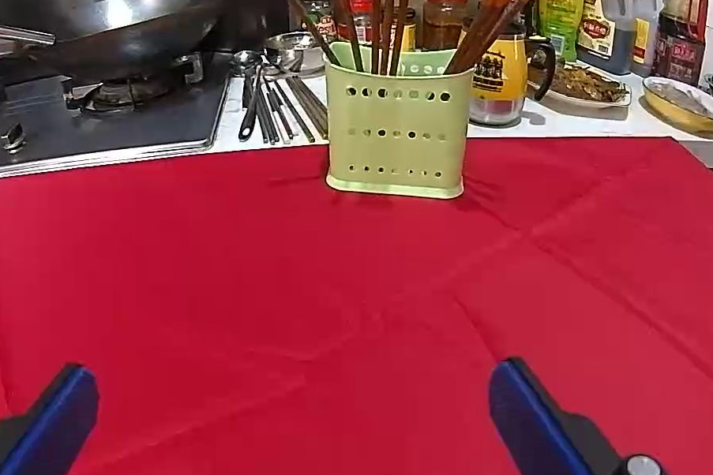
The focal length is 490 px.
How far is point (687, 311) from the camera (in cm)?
31.7
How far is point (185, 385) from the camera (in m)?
0.315
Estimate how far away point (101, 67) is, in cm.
62.3
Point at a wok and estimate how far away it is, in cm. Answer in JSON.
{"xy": [128, 35], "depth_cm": 57.5}
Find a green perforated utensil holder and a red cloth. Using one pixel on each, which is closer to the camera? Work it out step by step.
Green perforated utensil holder: at (395, 131), depth ~ 44.5 cm
Red cloth: at (294, 466), depth ~ 26.3 cm
Depths: 26.3 < 44.5
Closer: red cloth
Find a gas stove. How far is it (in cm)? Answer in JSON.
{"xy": [45, 124], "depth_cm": 70.6}
